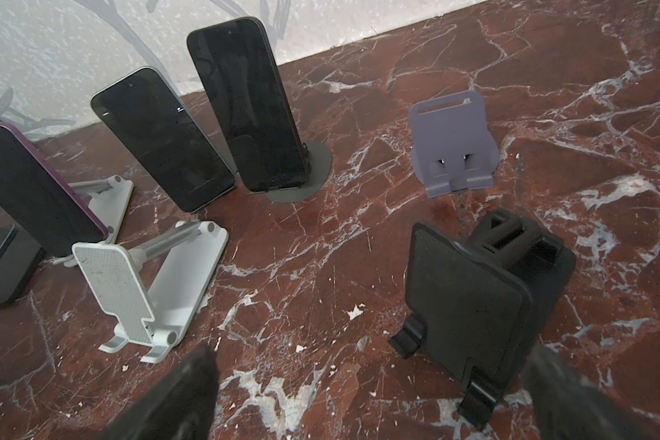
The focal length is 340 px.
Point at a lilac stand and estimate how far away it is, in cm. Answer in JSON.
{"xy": [453, 148], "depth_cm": 27.9}
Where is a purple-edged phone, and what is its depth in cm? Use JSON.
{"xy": [23, 189], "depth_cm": 35.4}
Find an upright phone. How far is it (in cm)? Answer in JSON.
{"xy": [246, 107], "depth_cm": 29.9}
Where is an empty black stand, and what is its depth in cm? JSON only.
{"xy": [468, 313], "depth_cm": 18.0}
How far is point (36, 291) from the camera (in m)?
0.400
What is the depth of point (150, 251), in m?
0.298
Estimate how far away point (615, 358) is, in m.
0.204
